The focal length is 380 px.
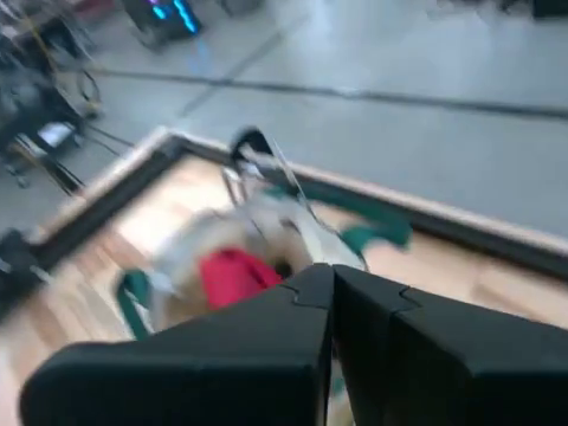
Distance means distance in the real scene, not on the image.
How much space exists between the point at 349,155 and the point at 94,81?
3.86 meters

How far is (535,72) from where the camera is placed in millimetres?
1926

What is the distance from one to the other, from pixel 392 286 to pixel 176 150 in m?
0.69

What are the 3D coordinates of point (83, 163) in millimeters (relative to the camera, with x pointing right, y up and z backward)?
(-1596, 391, -3094)

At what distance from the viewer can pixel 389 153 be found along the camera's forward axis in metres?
1.90

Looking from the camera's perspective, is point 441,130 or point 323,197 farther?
point 441,130

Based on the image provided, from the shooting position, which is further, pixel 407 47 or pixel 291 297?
pixel 407 47

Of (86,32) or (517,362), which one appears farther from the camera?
(86,32)

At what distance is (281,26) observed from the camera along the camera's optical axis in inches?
147.48

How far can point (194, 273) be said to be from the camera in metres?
0.31

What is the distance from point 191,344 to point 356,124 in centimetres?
222.7

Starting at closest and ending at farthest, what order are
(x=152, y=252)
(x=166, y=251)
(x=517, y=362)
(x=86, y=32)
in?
1. (x=517, y=362)
2. (x=166, y=251)
3. (x=152, y=252)
4. (x=86, y=32)

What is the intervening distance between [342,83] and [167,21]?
2.90m

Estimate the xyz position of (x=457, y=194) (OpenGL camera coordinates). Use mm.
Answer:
(714, 75, -1560)

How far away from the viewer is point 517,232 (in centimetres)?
34.8

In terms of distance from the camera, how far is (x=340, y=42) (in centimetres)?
303.5

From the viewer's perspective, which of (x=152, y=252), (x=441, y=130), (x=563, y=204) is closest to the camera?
(x=152, y=252)

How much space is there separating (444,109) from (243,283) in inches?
79.35

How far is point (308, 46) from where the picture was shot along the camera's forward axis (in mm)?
3194

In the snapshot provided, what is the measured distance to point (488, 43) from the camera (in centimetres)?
228.1

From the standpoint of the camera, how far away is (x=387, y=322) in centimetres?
6.4

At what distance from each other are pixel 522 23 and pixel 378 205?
8.427 ft

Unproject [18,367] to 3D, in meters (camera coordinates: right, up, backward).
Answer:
(-0.333, -0.194, -0.486)
